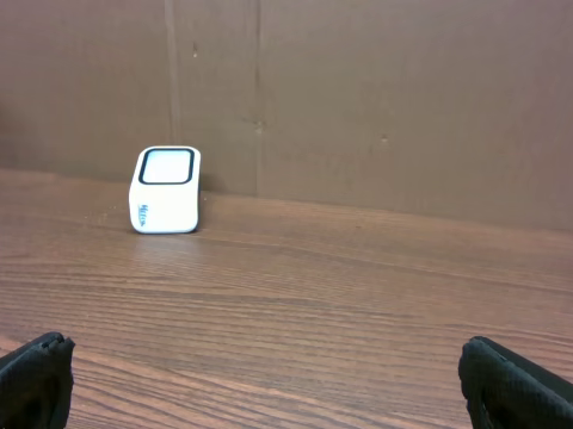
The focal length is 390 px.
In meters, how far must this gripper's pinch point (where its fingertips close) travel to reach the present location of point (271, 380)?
0.240

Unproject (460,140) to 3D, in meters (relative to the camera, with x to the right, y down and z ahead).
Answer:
(0.248, -0.107, 0.558)

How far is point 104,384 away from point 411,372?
250 mm

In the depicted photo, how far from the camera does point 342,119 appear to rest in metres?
0.579

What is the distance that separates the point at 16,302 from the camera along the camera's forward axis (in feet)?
1.248

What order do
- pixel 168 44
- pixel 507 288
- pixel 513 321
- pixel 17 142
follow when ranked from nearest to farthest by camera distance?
1. pixel 513 321
2. pixel 507 288
3. pixel 168 44
4. pixel 17 142

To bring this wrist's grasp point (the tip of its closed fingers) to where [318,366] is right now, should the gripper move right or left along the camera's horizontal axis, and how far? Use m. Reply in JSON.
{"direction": "right", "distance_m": 0.029}

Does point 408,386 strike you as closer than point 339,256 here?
Yes

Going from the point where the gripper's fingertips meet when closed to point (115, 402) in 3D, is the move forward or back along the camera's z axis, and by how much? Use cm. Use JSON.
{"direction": "forward", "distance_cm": 19.2}

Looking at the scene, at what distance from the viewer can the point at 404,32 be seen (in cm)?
51.7

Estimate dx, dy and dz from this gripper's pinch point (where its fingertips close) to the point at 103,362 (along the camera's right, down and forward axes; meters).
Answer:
(-0.151, 0.090, 0.224)

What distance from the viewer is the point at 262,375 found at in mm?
316

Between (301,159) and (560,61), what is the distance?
1.190ft

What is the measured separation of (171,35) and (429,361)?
0.552 metres

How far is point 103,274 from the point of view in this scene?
432mm

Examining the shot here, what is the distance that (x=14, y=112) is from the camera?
691 millimetres

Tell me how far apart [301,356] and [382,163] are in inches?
13.88

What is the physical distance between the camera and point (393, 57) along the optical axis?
532 mm

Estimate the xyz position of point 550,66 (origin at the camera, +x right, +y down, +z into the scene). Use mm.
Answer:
(339, -191, 501)

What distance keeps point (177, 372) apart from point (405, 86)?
46.2 centimetres

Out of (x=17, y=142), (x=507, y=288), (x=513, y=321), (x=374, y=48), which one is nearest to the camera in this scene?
(x=513, y=321)

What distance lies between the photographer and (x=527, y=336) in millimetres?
373

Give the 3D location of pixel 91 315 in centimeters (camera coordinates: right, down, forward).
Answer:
(-19.0, 9.8, 37.0)

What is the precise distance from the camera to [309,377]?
317mm

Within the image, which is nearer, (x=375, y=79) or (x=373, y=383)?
(x=373, y=383)

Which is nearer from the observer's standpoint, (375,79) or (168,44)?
(375,79)

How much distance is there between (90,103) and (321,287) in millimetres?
515
